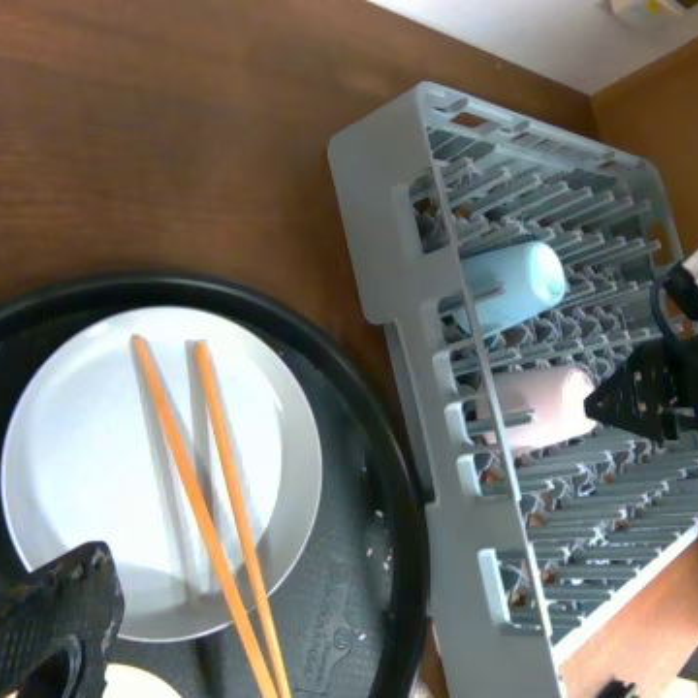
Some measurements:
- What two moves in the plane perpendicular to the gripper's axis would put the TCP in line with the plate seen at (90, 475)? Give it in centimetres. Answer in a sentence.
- To center the plate seen at (90, 475) on the tool axis, the gripper moves 18.4 cm to the left and 13.8 cm down.
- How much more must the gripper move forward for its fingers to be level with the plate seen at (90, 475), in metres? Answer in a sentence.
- The approach-axis offset between the TCP and the plate seen at (90, 475) is 0.203 m.
